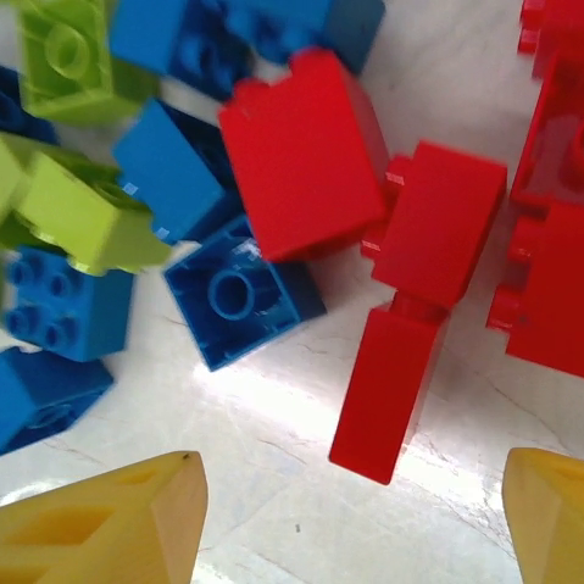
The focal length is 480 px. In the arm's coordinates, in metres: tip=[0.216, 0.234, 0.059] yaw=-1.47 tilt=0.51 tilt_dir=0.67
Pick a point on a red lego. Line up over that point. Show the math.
Red lego: at (401, 341)
Spot straight below the gripper: (374, 446)
Gap right in the picture ≈ 0.006 m
Gap up in the picture ≈ 0.024 m
Picture right, in the arm's axes = (cos(yaw), sin(yaw)) = (cos(-1.47), sin(-1.47)) = (0.101, -0.995)
Picture up, in the arm's axes = (-sin(yaw), cos(yaw)) = (0.995, 0.101)
Move = gap right × picture right + gap up × picture up = 0.006 × (0.101, -0.995) + 0.024 × (0.995, 0.101) = (0.024, -0.004) m
Goal = tip + move = (0.216, 0.234) + (0.024, -0.004) = (0.240, 0.230) m
Distance to move = √(0.024² + (-0.004)²) = 0.024 m
Lined up already (within 0.02 m)? 0.024 ≥ 0.02, so no
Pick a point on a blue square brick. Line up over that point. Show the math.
Blue square brick: at (71, 311)
Spot straight below the gripper: (374, 446)
Gap right in the picture ≈ -0.101 m
Gap up in the picture ≈ 0.029 m
Picture right, in the arm's axes = (cos(yaw), sin(yaw)) = (cos(-1.47), sin(-1.47)) = (0.101, -0.995)
Picture up, in the arm's axes = (-sin(yaw), cos(yaw)) = (0.995, 0.101)
Move = gap right × picture right + gap up × picture up = -0.101 × (0.101, -0.995) + 0.029 × (0.995, 0.101) = (0.019, 0.103) m
Goal = tip + move = (0.216, 0.234) + (0.019, 0.103) = (0.235, 0.337) m
Distance to move = √(0.019² + 0.103²) = 0.105 m
Lined up already (within 0.02 m)? 0.105 ≥ 0.02, so no
